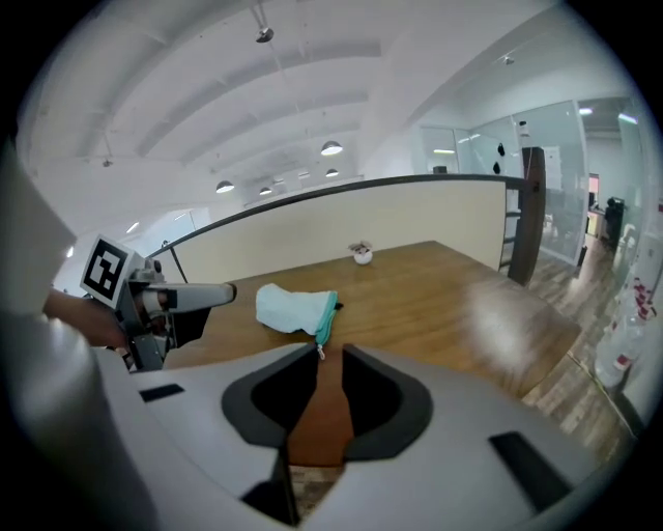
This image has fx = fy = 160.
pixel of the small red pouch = Small red pouch not visible.
